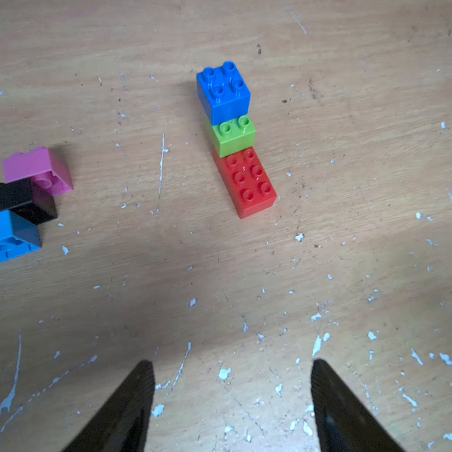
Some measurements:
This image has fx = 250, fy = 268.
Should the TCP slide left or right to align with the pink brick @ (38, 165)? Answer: left
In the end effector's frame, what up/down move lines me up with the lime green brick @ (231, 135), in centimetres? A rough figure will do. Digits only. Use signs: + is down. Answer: -6
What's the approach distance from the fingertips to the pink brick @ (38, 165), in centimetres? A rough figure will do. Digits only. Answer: 12
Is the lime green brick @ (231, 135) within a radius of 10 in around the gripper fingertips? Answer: yes
